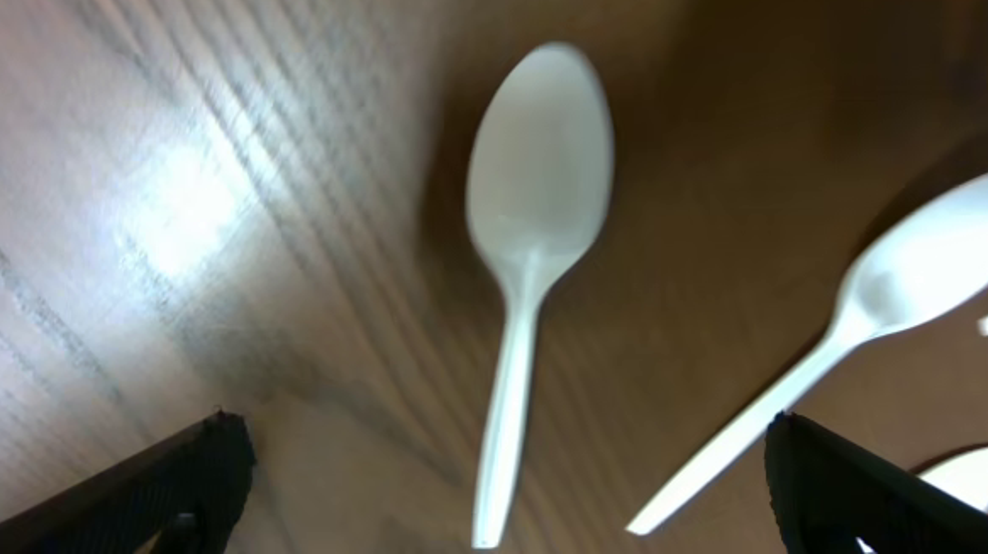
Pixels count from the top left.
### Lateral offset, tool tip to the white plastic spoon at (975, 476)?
Probably 173 millimetres to the right.

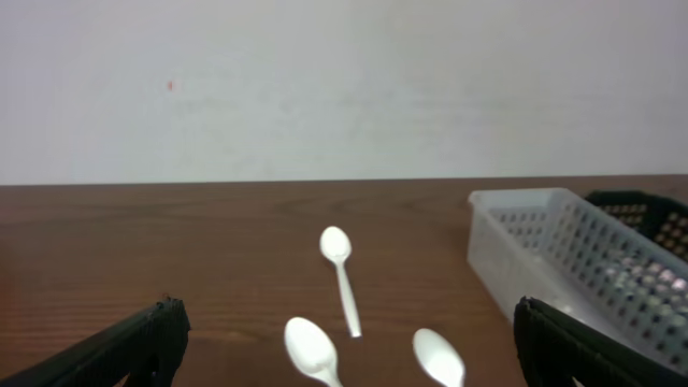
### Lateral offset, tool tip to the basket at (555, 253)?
Probably 256 millimetres to the right.

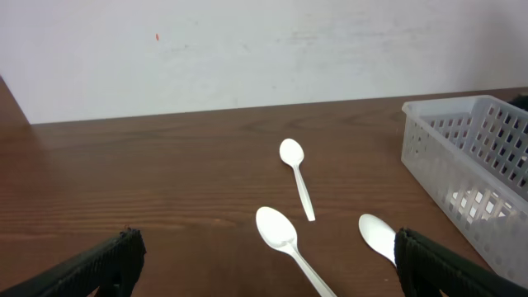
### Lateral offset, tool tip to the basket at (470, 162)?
Probably 197 millimetres to the right.

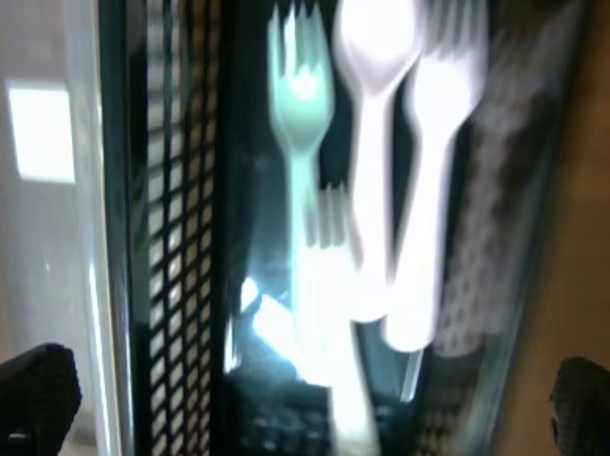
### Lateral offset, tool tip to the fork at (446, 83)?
Probably 51 millimetres to the right.

